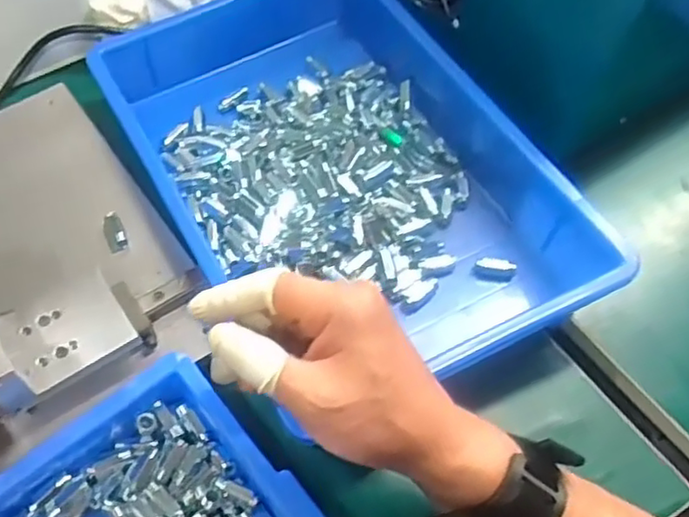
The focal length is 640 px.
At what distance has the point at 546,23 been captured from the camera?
46.8cm

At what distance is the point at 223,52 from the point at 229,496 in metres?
0.39

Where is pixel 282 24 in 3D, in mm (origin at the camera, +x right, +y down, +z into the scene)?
(-58, -208, 590)

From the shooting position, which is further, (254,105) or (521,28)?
(254,105)

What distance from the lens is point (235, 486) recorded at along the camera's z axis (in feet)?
1.21

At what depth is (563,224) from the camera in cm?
46.1

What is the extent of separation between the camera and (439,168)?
515mm

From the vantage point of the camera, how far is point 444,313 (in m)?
0.47

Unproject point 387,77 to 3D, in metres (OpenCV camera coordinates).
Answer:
(0.035, -0.154, 0.574)

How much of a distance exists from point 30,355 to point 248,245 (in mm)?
169

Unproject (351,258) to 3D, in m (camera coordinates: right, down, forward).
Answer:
(0.004, 0.001, 0.470)

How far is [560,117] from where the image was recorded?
1.626 ft

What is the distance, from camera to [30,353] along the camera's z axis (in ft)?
1.20

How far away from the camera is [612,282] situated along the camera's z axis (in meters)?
0.42

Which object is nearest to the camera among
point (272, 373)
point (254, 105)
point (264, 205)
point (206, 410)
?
point (272, 373)

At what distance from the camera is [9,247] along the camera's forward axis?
1.500 ft

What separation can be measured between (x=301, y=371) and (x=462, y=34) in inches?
13.85

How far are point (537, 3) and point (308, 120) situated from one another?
179mm

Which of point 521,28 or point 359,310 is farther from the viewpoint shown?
point 521,28

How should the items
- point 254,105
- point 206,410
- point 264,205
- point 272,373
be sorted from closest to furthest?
1. point 272,373
2. point 206,410
3. point 264,205
4. point 254,105

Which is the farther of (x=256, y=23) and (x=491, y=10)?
(x=256, y=23)

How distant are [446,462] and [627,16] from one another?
0.993ft

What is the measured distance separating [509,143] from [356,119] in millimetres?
126
